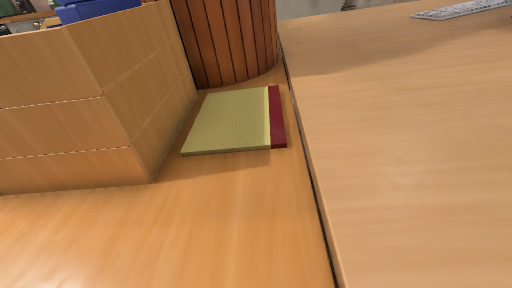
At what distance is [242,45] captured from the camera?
1.604ft

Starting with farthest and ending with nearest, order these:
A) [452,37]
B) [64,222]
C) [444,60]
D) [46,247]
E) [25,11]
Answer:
1. [25,11]
2. [452,37]
3. [444,60]
4. [64,222]
5. [46,247]

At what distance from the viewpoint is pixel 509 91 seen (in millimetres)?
320

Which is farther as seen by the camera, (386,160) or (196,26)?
(196,26)

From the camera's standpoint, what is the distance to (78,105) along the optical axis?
0.221 m

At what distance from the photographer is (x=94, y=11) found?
0.283m

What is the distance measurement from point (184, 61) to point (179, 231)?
328 millimetres

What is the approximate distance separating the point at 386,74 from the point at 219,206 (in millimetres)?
386

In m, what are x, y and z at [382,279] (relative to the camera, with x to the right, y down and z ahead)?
(0.087, 0.093, 0.155)

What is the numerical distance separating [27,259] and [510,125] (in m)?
0.538

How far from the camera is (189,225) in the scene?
9.01 inches

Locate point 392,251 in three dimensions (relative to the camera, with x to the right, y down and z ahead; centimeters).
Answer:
(10.2, 8.0, 16.9)

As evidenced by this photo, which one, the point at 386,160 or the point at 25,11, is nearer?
the point at 386,160

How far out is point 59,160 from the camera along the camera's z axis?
0.265 meters

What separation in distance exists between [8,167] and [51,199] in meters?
0.060

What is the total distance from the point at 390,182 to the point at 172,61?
0.362m

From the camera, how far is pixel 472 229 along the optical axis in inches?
6.85

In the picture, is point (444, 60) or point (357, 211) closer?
point (357, 211)

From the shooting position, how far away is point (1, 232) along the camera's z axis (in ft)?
0.835

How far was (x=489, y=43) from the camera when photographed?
47.6cm

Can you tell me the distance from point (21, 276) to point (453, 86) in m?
0.582

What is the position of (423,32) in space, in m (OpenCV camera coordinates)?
(0.444, -0.296, 0.600)

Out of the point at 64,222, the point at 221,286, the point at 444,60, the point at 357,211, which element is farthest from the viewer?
the point at 444,60
